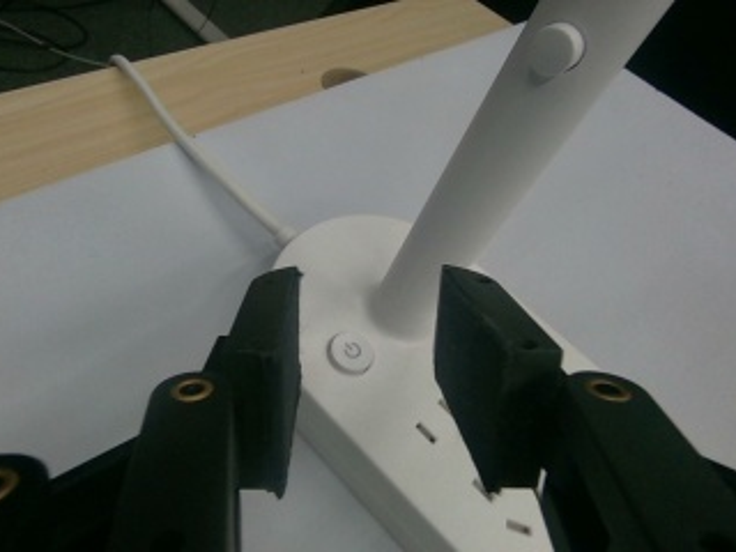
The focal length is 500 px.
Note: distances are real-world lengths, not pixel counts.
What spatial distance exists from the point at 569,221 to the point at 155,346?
0.244 m

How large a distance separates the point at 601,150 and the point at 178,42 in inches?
61.06

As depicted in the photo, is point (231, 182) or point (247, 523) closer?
point (247, 523)

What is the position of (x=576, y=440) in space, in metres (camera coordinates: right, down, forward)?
(0.027, 0.021, 0.067)

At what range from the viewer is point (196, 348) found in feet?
0.625

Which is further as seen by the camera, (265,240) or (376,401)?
(265,240)

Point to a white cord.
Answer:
[194,143]

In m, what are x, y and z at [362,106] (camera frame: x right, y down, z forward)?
(-0.005, -0.108, 0.319)

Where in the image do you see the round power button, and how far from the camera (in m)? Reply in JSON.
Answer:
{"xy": [350, 353], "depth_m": 0.173}

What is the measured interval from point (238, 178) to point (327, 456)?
147mm

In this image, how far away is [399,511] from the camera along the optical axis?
0.519 ft

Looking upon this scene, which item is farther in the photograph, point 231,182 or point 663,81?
point 663,81

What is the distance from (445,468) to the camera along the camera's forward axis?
0.161 m

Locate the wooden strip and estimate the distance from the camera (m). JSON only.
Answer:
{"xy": [10, 148], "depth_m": 0.245}

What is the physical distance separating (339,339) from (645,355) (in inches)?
6.81

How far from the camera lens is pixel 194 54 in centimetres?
34.1

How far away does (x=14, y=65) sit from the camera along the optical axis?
1.270m

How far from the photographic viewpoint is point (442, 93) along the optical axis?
14.02 inches

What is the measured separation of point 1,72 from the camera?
1.241 metres

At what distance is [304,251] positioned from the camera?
0.646 ft
